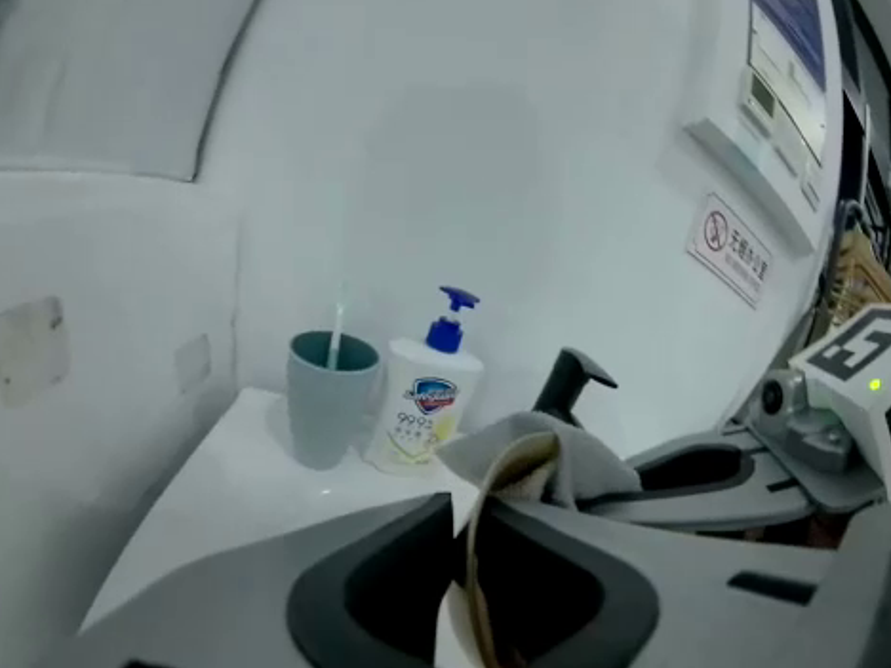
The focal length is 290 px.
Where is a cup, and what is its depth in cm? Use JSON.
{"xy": [328, 402], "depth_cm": 22.2}
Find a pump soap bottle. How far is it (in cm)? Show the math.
Pixel: (431, 379)
Endpoints: (387, 372), (472, 391)
Apparent span = √((472 − 387)² + (391 − 372)²) = 87 px
Real span ≈ 8.1 cm
Depth = focal length × real span ÷ apparent span = 290 × 8.1 ÷ 87 = 27.0 cm
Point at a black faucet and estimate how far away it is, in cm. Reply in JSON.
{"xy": [574, 368], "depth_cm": 28.8}
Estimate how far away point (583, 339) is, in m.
0.398
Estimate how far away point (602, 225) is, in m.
0.347
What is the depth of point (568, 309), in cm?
38.0
